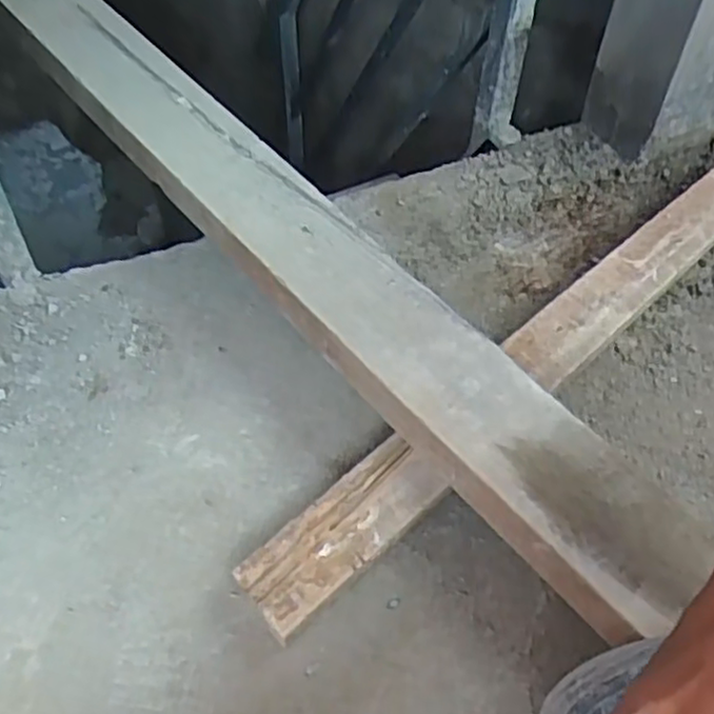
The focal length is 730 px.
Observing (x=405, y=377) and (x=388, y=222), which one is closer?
(x=405, y=377)

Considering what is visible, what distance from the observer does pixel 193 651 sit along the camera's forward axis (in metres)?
0.557

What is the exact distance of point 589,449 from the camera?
0.559 metres

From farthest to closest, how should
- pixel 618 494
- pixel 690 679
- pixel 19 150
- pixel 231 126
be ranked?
1. pixel 19 150
2. pixel 231 126
3. pixel 618 494
4. pixel 690 679

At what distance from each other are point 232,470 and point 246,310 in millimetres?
191

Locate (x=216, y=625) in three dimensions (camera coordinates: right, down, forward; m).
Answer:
(-0.108, 0.206, 0.569)

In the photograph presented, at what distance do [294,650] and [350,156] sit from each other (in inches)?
46.37

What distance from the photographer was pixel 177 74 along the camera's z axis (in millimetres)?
827

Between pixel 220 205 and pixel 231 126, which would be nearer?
pixel 220 205

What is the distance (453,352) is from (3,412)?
0.412 m

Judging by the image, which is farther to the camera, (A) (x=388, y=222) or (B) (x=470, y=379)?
(A) (x=388, y=222)

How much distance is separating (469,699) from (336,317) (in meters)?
0.313

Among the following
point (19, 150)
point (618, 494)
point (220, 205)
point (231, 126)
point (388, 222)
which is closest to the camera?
point (618, 494)

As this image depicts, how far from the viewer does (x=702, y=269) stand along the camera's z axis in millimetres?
809

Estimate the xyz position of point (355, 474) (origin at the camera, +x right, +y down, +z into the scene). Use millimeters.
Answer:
(-1, 96, 603)

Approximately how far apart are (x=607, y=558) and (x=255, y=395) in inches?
13.73

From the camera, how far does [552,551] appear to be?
0.512 metres

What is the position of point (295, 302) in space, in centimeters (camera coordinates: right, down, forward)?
(-5.4, -4.8, 65.0)

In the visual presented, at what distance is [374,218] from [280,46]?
2.573 feet

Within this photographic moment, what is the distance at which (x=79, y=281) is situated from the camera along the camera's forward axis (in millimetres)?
786

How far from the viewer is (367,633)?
56.5 centimetres

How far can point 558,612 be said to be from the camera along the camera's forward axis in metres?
0.570

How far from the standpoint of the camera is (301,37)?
1569mm
